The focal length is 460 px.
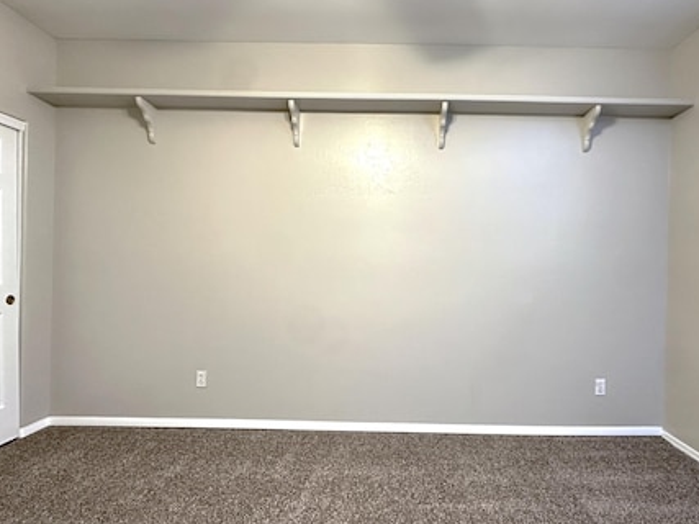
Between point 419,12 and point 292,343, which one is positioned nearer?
point 419,12

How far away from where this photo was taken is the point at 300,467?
2553 millimetres

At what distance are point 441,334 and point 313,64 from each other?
2.00 m

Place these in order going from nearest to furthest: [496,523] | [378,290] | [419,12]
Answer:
[496,523] → [419,12] → [378,290]

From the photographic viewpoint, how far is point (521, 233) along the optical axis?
2.99 metres

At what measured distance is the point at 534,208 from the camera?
2.98 m

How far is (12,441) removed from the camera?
3011 millimetres

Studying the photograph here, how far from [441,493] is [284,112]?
248 cm

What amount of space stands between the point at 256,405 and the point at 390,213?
159 centimetres

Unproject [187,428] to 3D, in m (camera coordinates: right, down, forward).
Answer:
(-1.07, 1.11, 3.18)

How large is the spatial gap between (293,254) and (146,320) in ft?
3.57

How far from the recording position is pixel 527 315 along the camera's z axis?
298 cm

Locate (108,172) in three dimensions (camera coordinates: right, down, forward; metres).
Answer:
(-1.59, -0.60, 3.25)

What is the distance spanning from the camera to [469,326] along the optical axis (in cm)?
303

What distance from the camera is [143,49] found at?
322 cm

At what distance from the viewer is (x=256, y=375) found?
10.5ft

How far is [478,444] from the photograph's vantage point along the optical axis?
2.82 m

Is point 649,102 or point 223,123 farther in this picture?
point 223,123

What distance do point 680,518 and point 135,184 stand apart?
3617 millimetres

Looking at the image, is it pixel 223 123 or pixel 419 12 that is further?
pixel 223 123

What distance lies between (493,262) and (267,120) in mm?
1787

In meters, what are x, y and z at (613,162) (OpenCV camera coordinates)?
(1.77, -0.66, 2.91)

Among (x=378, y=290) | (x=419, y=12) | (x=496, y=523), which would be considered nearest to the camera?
(x=496, y=523)
